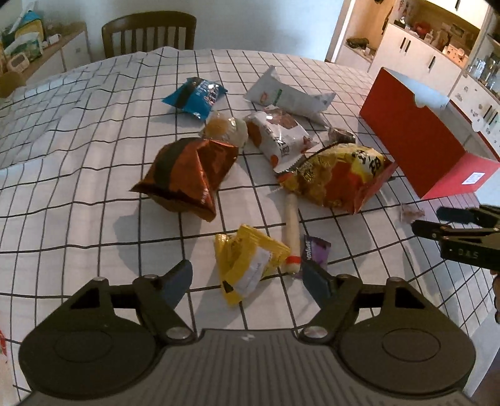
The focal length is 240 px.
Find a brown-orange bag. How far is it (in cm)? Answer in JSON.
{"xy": [187, 176], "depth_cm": 17.6}
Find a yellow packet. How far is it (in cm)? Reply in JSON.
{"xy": [247, 269], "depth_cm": 16.2}
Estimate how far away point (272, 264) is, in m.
0.18
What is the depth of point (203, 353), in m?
0.05
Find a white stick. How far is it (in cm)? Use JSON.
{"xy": [291, 234], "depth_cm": 21.0}
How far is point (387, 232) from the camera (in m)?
0.24
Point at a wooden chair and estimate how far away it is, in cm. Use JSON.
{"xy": [151, 21], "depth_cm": 72.9}
